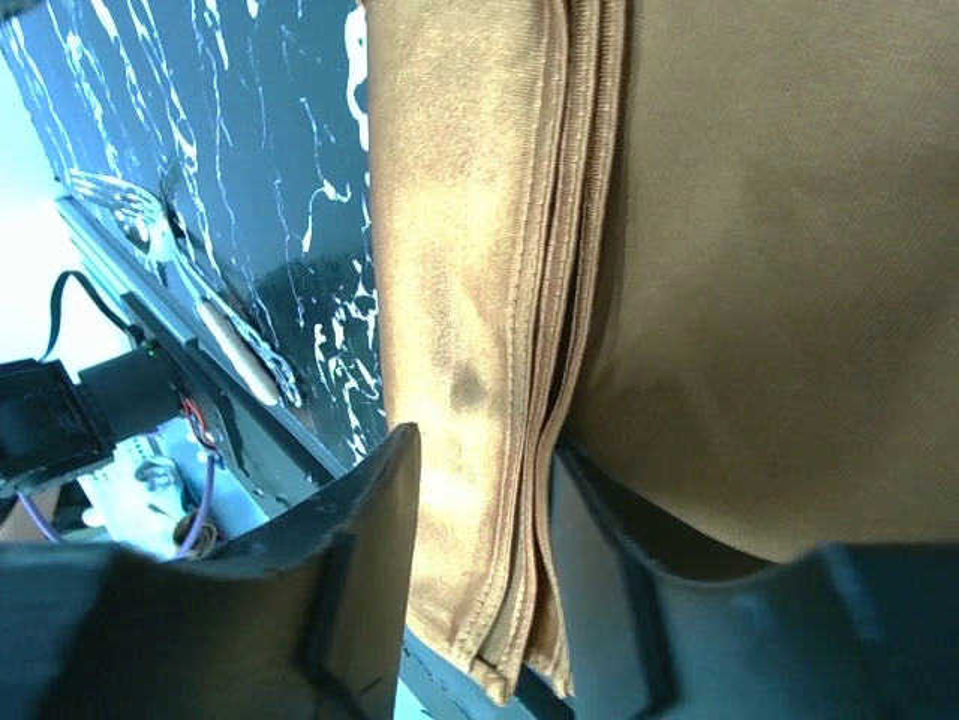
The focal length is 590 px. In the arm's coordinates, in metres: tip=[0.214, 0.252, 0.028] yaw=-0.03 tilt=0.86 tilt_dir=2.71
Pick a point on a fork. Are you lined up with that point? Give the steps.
Fork: at (135, 206)
Spot straight below the gripper: (478, 442)
Gap right in the image: about -0.304 m
Gap up in the image: about -0.005 m, after correcting for the viewing angle (in raw pixels, the point is above the landing spot)
Image right, in the arm's axes = (cos(yaw), sin(yaw)) = (cos(-0.03), sin(-0.03)) = (1.000, -0.030)
Image up, in the arm's axes = (-sin(yaw), cos(yaw)) = (0.030, 1.000)
Move = gap right * image right + gap up * image up = -0.304 * (1.000, -0.030) + (-0.005) * (0.030, 1.000) = (-0.304, 0.004) m
New position = tip + move = (0.214, 0.252) + (-0.304, 0.004) = (-0.090, 0.256) m
Distance to move = sqrt((-0.304)^2 + 0.004^2) = 0.304 m
Lined up (within 0.02 m)? 0.304 >= 0.02, so no
